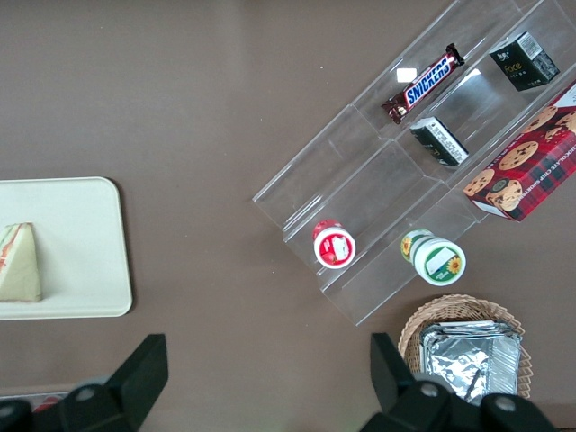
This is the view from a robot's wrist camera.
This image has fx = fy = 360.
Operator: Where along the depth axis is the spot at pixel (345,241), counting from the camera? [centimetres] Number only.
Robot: 42.5
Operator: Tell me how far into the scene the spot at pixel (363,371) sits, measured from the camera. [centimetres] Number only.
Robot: 66.7
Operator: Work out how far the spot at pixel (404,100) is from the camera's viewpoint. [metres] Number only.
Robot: 0.494
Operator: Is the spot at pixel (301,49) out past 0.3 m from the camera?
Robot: yes
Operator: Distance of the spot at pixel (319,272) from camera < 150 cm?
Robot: yes
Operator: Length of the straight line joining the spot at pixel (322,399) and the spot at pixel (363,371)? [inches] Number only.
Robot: 3.6
